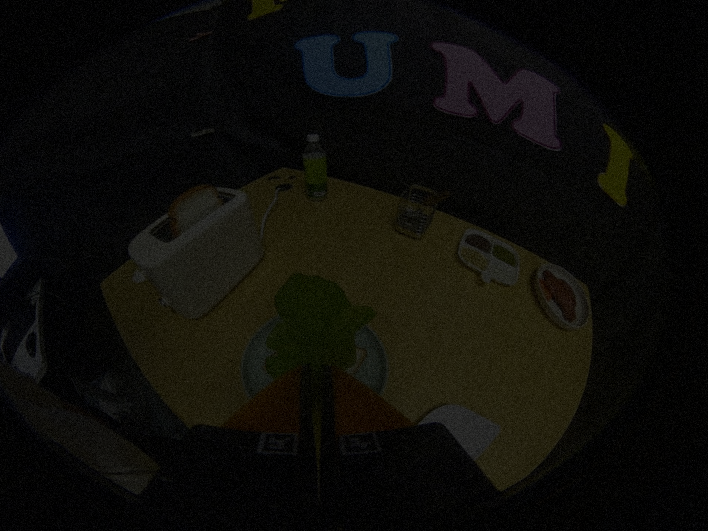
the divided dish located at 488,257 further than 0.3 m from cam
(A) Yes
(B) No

(A)

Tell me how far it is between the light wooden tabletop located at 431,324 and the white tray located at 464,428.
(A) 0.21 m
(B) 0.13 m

(A)

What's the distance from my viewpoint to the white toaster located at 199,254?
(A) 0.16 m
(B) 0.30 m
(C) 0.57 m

(B)

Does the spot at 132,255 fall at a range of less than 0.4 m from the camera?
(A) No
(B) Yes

(B)

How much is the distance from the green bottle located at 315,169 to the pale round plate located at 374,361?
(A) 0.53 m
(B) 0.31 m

(A)

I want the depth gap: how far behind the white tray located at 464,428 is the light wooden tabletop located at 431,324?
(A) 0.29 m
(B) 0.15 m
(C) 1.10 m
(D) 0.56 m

(B)

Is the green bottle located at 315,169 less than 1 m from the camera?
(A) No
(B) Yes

(B)

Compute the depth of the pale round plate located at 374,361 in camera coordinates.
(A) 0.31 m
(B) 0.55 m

(A)

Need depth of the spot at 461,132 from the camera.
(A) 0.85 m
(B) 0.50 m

(B)

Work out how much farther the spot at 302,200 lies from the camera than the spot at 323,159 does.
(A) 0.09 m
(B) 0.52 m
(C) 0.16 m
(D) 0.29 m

(A)

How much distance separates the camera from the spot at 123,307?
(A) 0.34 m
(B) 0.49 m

(A)

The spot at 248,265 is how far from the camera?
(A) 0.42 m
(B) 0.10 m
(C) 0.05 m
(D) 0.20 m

(A)

